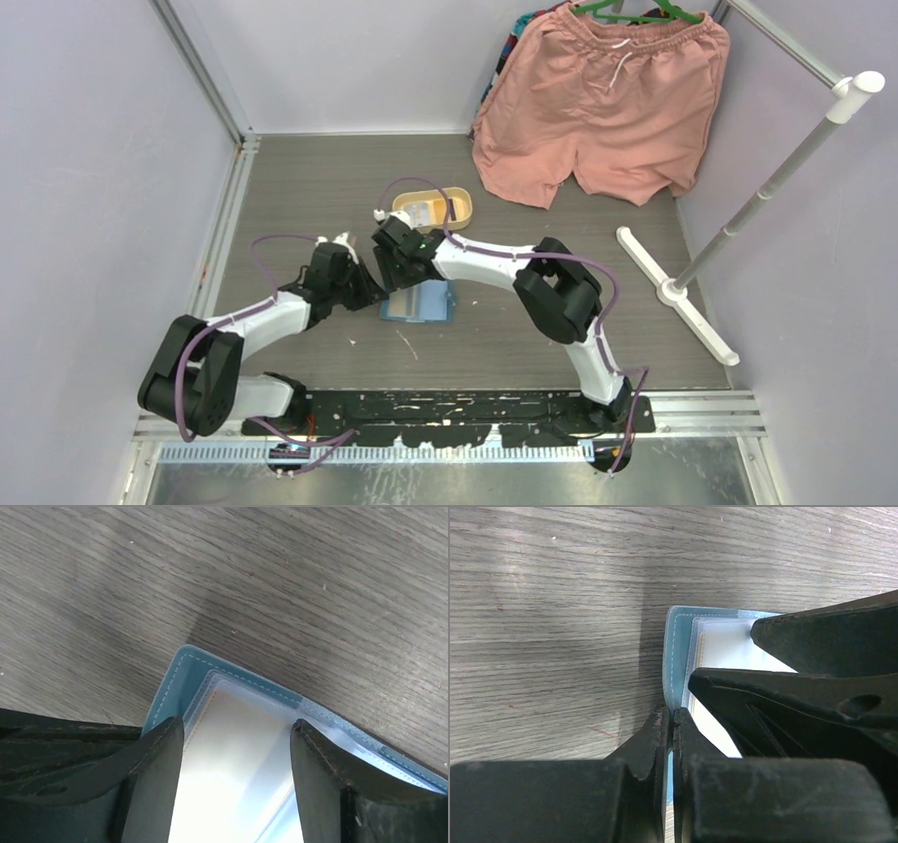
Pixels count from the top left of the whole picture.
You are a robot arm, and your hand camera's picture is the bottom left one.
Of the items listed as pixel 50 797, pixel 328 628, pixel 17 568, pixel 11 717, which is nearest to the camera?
pixel 50 797

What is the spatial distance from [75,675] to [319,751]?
13.4 cm

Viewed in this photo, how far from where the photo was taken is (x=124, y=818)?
0.077m

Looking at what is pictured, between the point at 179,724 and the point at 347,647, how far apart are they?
77 mm

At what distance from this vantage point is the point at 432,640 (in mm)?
140

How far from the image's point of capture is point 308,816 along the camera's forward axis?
0.353 ft

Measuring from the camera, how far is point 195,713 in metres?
0.156

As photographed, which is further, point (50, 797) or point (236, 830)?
point (236, 830)

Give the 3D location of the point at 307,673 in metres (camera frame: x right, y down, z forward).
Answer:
(0.037, 0.000, 0.156)

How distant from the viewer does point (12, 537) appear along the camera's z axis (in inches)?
6.63

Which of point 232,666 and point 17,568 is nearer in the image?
point 232,666

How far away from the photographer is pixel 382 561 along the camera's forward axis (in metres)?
0.136

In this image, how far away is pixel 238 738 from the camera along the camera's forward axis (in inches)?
6.30

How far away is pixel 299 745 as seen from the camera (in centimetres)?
12.5

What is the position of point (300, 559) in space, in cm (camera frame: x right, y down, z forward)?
(3.1, -4.6, 14.3)

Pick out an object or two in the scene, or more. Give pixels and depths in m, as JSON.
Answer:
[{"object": "card holder", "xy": [181, 676], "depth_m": 0.151}, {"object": "whitish credit card", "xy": [242, 729], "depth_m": 0.159}]

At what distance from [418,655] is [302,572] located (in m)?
0.059
